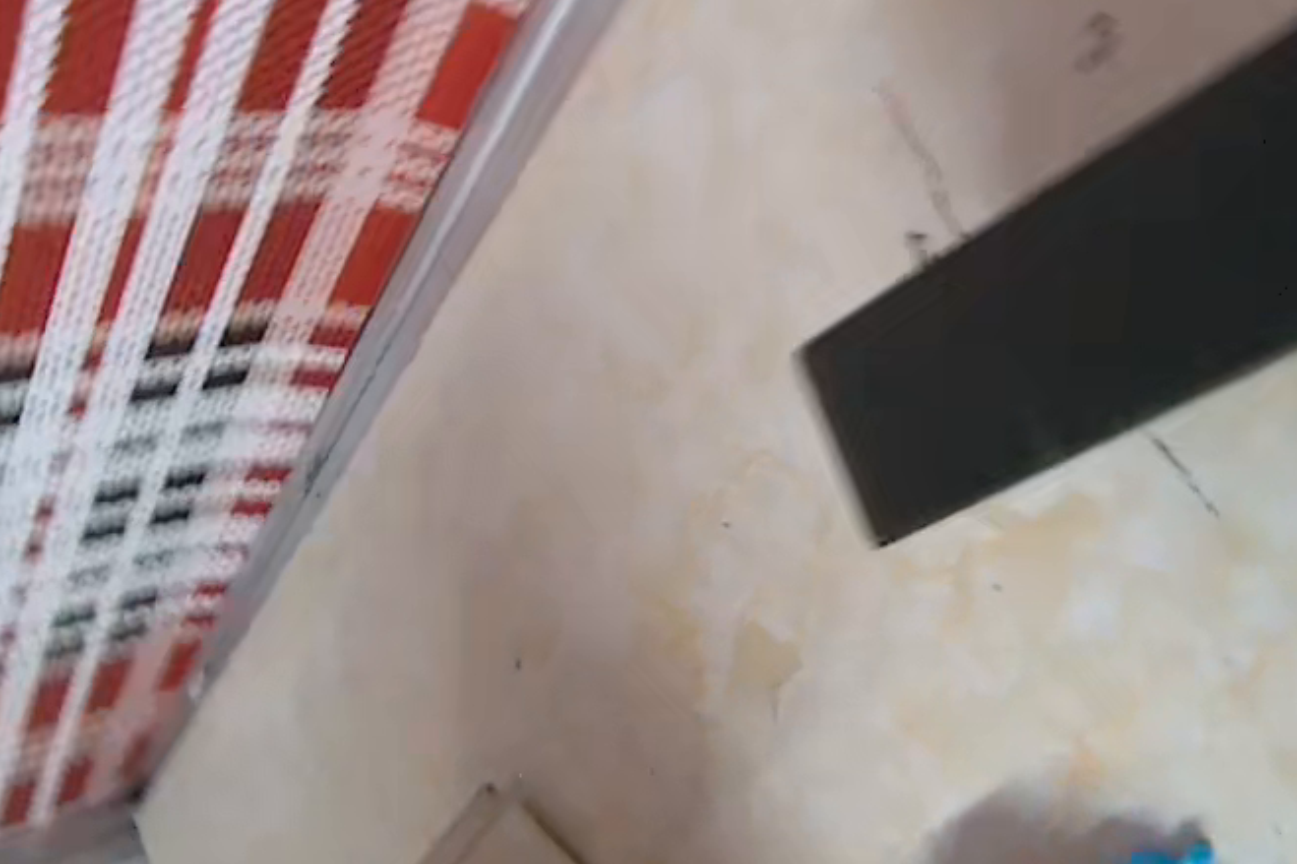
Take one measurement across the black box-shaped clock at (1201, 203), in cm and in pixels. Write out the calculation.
Physical span ~ 4.1 cm
Edge pixels: (1157, 111), (1277, 361)
Span in pixels = sqrt((1277 - 1157)**2 + (361 - 111)**2) = 277 px
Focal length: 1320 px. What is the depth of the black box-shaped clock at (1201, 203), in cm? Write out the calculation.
Distance from the camera = focal length * physical span / span in pixels = 1320 * 4.1 / 277 = 19.5 cm
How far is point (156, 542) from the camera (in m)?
0.716
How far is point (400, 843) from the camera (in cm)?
61.9
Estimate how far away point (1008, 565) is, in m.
0.364
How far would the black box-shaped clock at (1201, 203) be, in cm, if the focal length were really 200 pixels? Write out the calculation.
Distance from the camera = focal length * physical span / span in pixels = 200 * 4.1 / 277 = 3.0 cm
